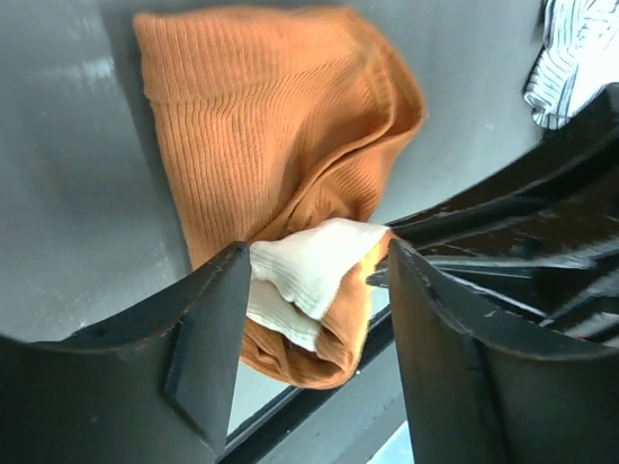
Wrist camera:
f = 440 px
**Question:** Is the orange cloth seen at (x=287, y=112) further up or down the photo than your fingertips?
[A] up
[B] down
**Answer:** A

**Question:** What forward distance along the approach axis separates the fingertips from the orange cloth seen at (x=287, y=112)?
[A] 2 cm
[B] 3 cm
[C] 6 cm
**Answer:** B

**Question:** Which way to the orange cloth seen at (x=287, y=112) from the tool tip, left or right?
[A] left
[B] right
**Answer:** A

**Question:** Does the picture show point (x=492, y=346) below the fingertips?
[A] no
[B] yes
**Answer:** B

